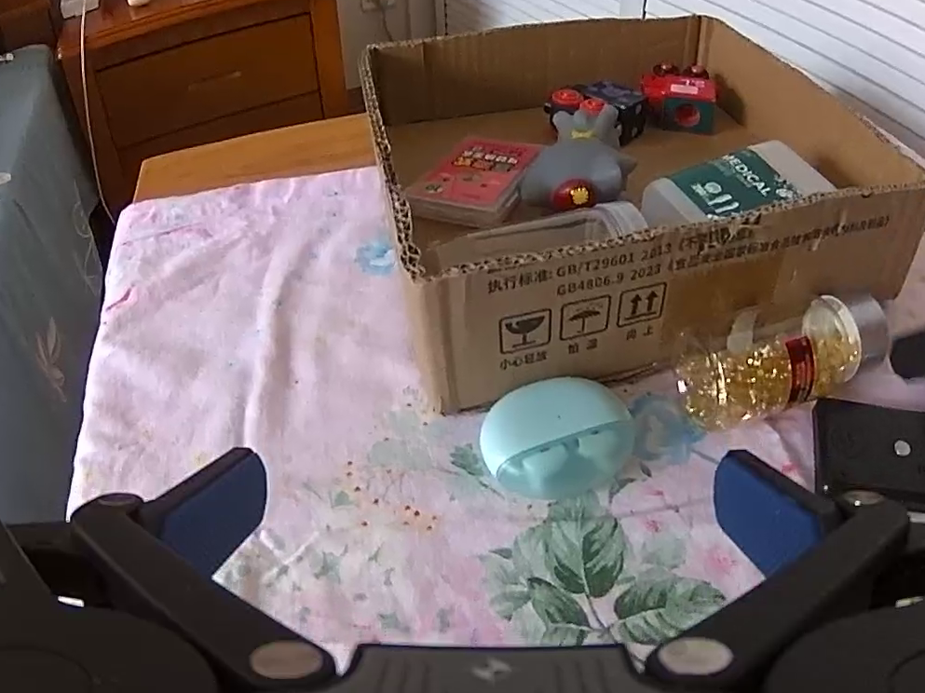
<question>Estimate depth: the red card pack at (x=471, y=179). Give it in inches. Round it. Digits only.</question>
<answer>13</answer>
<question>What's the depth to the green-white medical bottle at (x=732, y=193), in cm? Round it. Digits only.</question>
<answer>27</answer>
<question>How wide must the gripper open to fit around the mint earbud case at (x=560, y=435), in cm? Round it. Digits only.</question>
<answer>5</answer>
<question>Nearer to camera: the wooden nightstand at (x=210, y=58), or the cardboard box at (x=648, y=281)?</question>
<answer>cardboard box</answer>
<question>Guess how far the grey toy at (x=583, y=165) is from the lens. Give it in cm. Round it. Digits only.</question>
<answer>28</answer>
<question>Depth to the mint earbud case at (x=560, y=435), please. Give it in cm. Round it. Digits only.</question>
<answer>22</answer>
